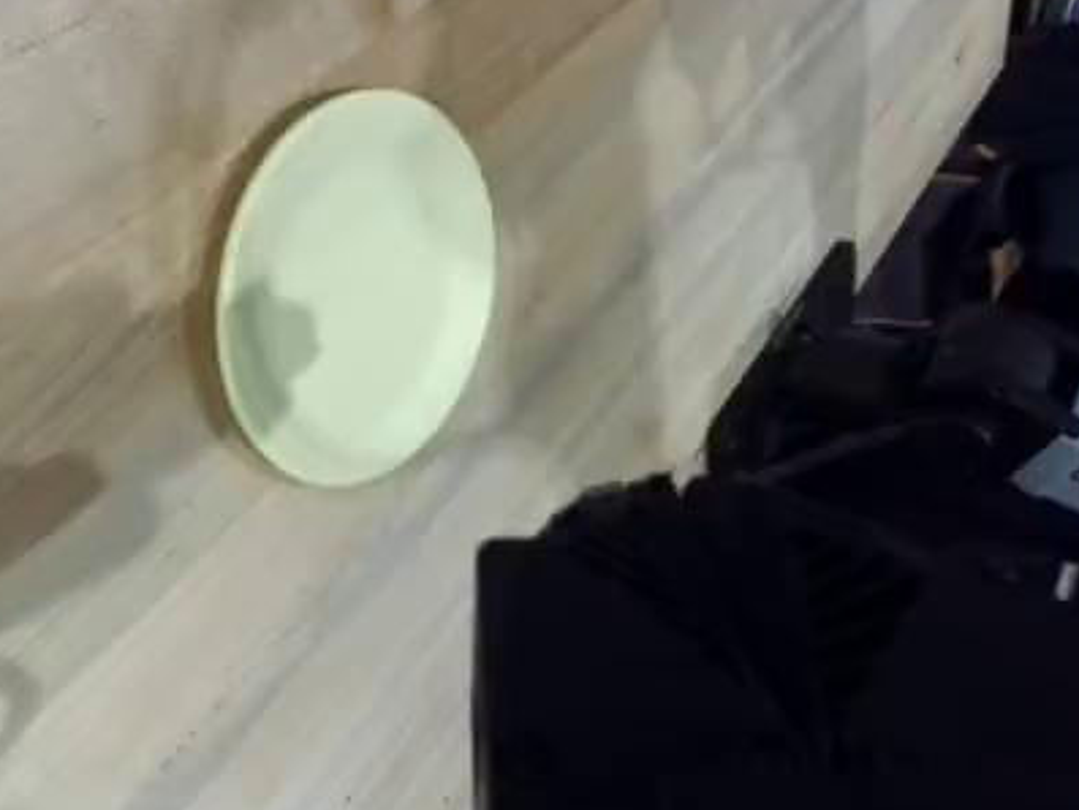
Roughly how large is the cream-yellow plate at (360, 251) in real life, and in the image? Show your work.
Real span ≈ 11.6 cm
Edges: (356, 93), (356, 482)
Span in the image = 482 - 93 = 389 px
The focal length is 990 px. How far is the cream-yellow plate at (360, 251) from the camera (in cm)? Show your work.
Depth = focal length · real span / span in the image = 990 · 11.6 / 389 = 29.5 cm
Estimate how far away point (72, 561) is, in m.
0.240
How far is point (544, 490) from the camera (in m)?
0.416
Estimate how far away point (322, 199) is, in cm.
26.9
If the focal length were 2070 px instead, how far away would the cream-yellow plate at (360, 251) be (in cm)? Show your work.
Depth = focal length · real span / span in the image = 2070 · 11.6 / 389 = 61.7 cm
